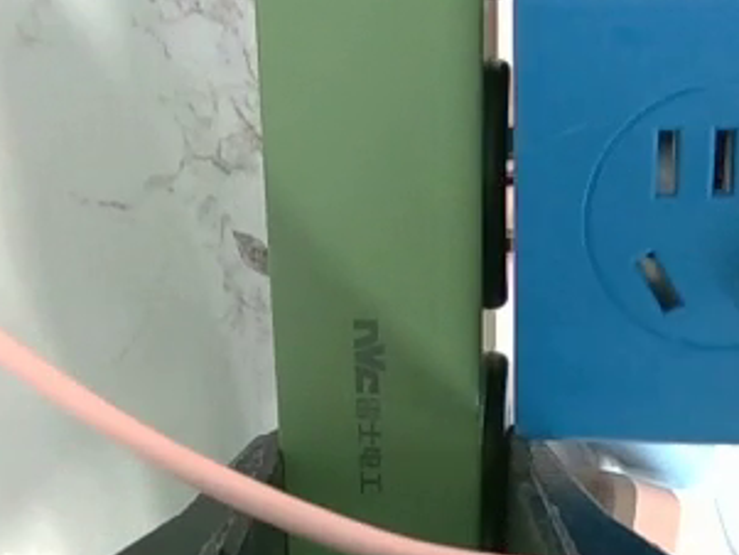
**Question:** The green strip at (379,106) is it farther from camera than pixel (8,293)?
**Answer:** No

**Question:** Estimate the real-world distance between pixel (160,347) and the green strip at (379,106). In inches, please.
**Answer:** About 2.7 in apart.

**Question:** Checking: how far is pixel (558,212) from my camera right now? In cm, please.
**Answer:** That's 11.1 cm.

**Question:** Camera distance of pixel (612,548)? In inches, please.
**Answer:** About 3.7 in.

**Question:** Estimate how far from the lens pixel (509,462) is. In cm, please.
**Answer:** Approximately 12.7 cm.

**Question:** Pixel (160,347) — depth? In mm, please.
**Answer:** It's 167 mm away.

